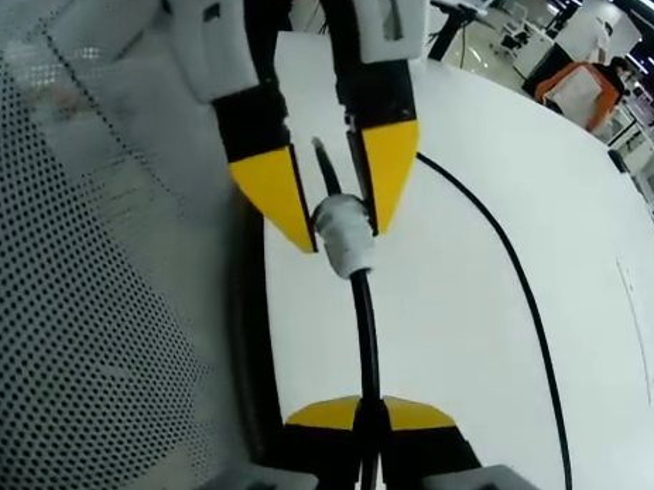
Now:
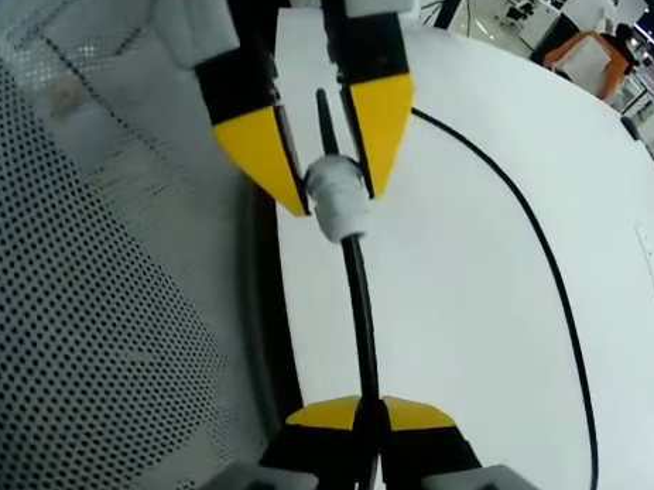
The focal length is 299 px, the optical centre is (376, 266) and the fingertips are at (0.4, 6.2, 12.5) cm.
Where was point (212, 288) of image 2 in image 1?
[197, 304]
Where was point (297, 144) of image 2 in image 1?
[306, 182]
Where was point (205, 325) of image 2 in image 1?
[188, 340]
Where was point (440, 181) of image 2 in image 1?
[424, 216]
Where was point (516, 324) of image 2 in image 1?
[490, 352]
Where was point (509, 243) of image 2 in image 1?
[487, 276]
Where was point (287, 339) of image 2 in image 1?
[269, 355]
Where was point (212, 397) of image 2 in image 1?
[191, 411]
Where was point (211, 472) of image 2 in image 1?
[190, 485]
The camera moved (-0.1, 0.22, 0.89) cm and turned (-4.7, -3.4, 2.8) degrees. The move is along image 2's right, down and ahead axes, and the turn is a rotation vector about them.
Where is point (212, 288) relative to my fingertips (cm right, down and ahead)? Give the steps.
Same point in image 1: (197, 304)
Lens distortion: too large to triangulate
Estimated depth ≈ 17.2 cm
Right of the camera ≈ -10.6 cm
Down from the camera ≈ 1.4 cm
Offset = (right, down, depth) - fingertips = (-10.6, 1.4, 17.2) - (0.4, 6.2, 12.5) = (-11.0, -4.8, 4.7) cm
Between the fingers? no
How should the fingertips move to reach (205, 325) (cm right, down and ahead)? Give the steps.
Same point in image 1: (188, 340)
Lens distortion: too large to triangulate
Estimated depth ≈ 16.3 cm
Right of the camera ≈ -10.8 cm
Down from the camera ≈ 3.7 cm
Offset = (right, down, depth) - fingertips = (-10.8, 3.7, 16.3) - (0.4, 6.2, 12.5) = (-11.2, -2.5, 3.8) cm
Between the fingers? no
